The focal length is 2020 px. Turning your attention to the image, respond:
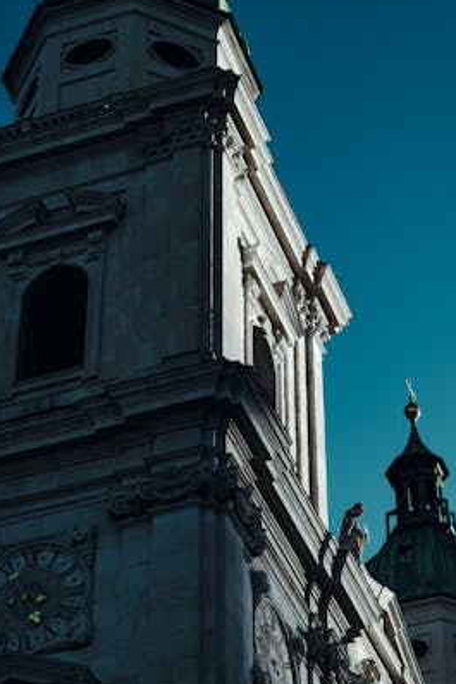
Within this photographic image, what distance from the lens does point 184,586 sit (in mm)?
28560

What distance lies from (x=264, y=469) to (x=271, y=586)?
1.83 meters

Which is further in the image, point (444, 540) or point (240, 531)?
point (444, 540)

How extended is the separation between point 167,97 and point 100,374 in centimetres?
608

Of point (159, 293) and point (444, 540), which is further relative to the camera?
point (444, 540)

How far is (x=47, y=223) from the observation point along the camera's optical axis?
116 feet

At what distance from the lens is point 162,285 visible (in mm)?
33264

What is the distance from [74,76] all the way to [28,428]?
10.0 m

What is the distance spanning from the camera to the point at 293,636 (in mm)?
31794

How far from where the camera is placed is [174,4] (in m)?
40.8

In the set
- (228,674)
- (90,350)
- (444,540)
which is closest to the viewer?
(228,674)

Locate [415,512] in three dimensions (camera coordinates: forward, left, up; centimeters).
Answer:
(6078, -566, -514)

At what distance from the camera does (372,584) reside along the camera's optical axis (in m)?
40.7

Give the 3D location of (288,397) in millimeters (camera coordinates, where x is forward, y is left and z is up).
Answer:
(37203, -1109, -1014)

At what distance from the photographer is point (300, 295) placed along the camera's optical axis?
129 feet

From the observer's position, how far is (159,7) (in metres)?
40.7

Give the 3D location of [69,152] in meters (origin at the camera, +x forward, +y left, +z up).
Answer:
(36.39, 2.83, 3.38)

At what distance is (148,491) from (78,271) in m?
5.91

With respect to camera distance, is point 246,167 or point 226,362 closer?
point 226,362

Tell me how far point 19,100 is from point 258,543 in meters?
14.0

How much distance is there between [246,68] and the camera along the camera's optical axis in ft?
139

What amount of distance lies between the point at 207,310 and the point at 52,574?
5240mm

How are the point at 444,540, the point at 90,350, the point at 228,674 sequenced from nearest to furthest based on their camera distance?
1. the point at 228,674
2. the point at 90,350
3. the point at 444,540
